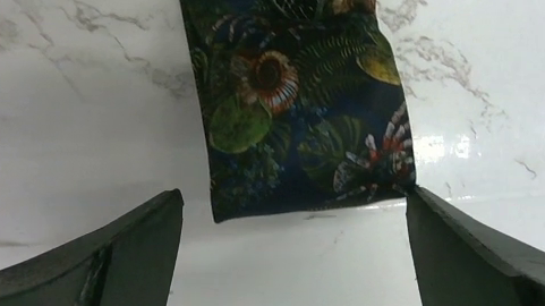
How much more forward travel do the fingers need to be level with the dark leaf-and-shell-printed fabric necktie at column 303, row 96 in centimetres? 1.5
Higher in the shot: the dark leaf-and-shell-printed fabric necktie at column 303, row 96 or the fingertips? the dark leaf-and-shell-printed fabric necktie at column 303, row 96
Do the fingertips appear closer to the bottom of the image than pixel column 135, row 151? yes
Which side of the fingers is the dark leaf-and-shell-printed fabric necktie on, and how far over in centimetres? right 0.3
